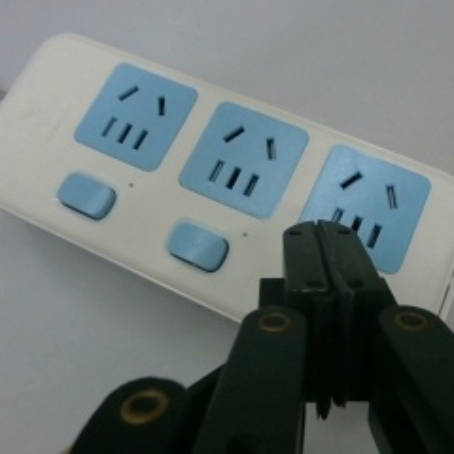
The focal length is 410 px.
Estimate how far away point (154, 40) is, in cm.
18.9
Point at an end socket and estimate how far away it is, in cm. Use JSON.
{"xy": [366, 205], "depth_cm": 13.1}
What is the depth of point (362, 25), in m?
0.188
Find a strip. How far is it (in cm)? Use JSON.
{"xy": [53, 150], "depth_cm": 14.1}
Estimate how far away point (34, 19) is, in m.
0.195
